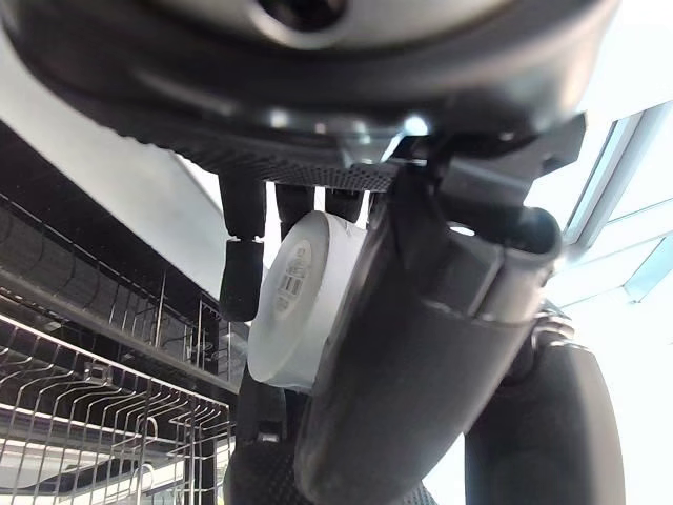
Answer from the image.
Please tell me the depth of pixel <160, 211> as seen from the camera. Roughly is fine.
15 cm or so.
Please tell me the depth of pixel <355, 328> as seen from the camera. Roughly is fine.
6 cm or so.
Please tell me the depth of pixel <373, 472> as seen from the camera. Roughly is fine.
7 cm or so.
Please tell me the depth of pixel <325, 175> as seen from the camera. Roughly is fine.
8 cm or so.
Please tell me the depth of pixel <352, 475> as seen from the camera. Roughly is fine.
7 cm or so.
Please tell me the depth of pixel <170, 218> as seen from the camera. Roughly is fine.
16 cm or so.
